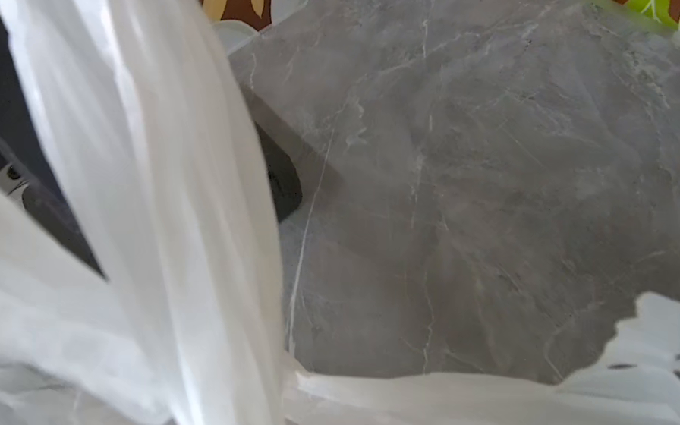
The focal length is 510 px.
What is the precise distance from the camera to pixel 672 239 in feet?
1.43

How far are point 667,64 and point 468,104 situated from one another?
171 millimetres

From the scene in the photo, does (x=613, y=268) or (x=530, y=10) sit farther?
(x=530, y=10)

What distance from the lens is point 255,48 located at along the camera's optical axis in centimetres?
64.6

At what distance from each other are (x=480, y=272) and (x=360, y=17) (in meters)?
0.35

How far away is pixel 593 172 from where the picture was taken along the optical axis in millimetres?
476

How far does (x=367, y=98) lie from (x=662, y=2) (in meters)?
0.30

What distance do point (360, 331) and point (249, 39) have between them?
0.47 meters

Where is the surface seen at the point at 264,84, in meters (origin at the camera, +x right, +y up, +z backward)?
(-0.094, 0.142, -0.605)

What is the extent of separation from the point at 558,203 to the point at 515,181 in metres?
0.04

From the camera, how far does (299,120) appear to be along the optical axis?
1.852 ft

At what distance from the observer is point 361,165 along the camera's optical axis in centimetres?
51.7

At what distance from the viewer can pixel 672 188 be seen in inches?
18.04

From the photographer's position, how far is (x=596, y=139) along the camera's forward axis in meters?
0.49

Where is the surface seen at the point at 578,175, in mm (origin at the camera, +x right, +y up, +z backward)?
(195, 28, -476)

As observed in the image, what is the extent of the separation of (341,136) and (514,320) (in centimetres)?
23.6

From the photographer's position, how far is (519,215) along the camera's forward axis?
46.2 cm

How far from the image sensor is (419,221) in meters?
0.47

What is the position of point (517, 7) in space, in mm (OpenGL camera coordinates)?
(187, 209, -608)
